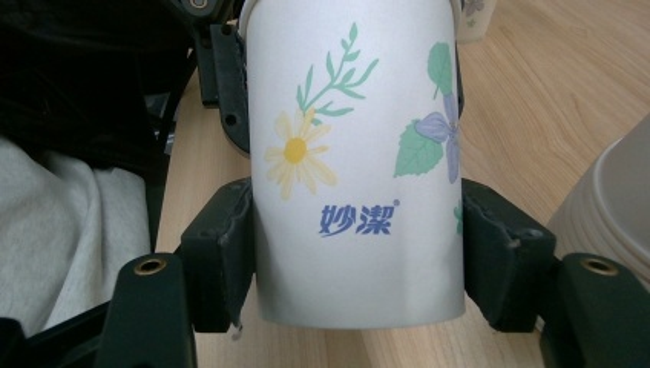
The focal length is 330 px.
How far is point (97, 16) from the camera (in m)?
0.279
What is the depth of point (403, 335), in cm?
18.7
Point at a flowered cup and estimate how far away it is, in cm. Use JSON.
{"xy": [353, 95], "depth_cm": 7.4}
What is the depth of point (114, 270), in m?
0.246
